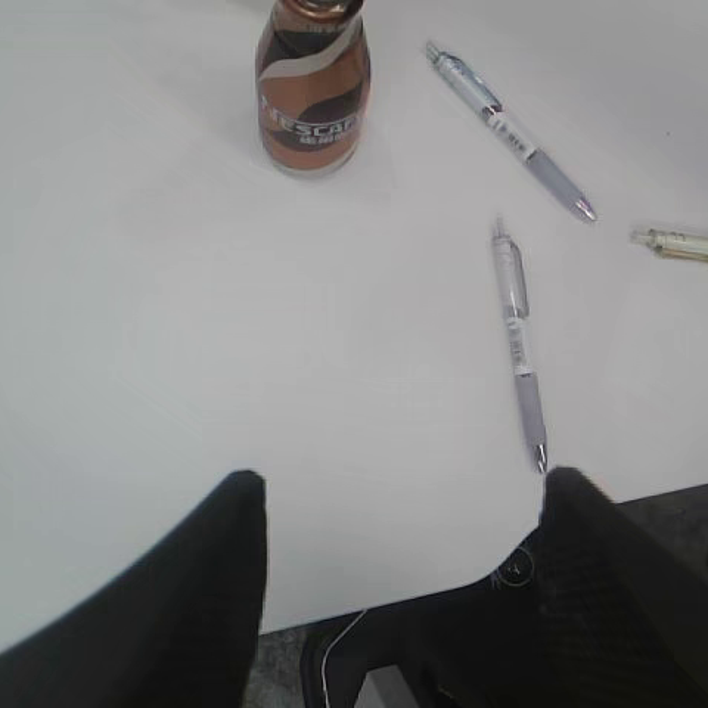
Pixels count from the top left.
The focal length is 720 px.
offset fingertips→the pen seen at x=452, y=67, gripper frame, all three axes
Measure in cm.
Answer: 3.2 cm right, 6.3 cm up and 37.4 cm forward
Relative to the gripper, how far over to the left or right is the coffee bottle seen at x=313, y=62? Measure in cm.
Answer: 3.9 cm left
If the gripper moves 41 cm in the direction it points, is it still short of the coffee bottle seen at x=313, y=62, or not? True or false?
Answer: False
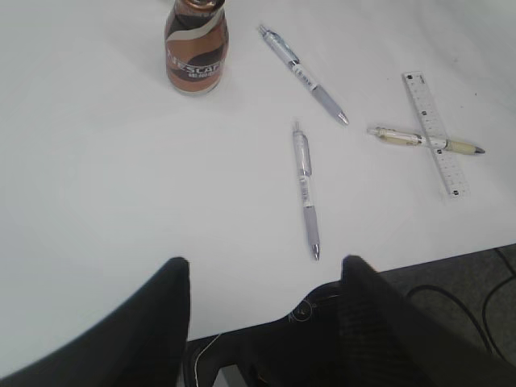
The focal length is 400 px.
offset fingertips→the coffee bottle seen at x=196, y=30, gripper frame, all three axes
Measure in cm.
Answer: 5.4 cm left, 7.1 cm up and 23.6 cm forward
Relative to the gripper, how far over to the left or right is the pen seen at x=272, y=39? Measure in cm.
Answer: 1.1 cm right
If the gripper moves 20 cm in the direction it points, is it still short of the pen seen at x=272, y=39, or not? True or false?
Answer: True
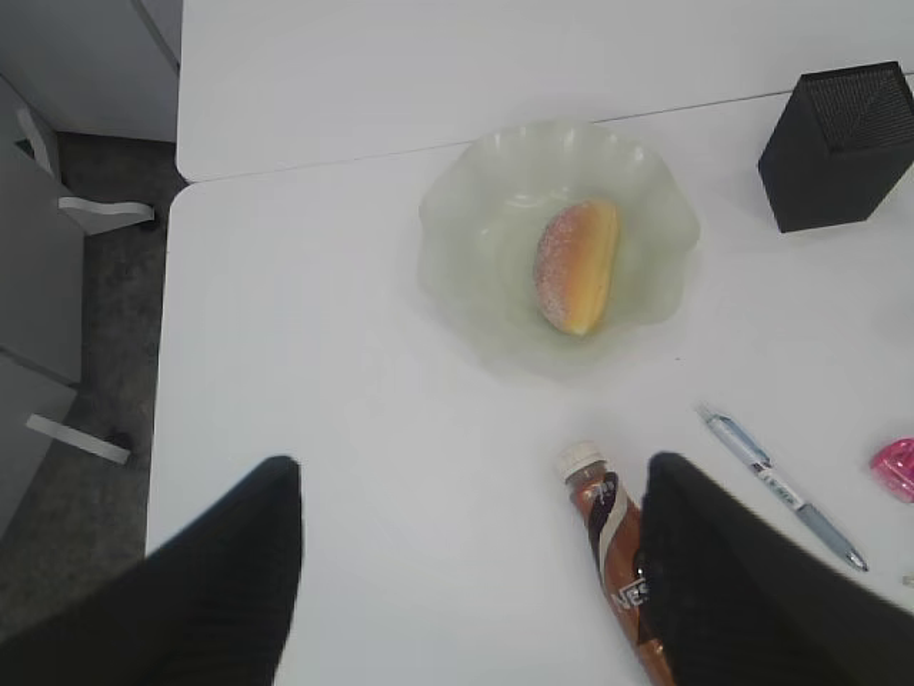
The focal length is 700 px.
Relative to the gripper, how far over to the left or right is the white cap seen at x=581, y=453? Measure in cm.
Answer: 8.3 cm right
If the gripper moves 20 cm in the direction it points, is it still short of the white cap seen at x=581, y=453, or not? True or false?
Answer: True
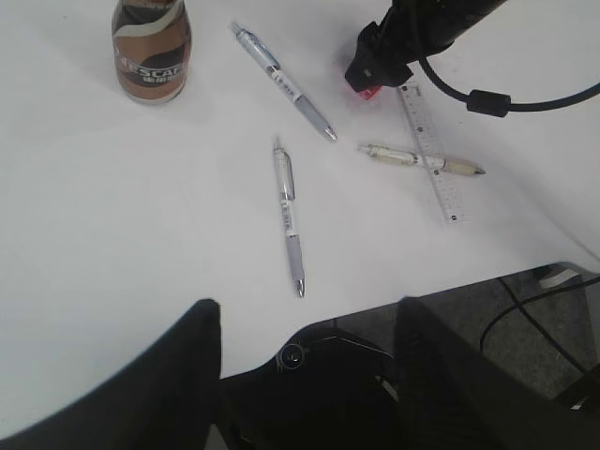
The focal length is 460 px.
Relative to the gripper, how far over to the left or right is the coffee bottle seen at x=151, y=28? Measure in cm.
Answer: 10.3 cm left
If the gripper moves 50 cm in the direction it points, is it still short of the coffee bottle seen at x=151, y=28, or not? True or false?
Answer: False
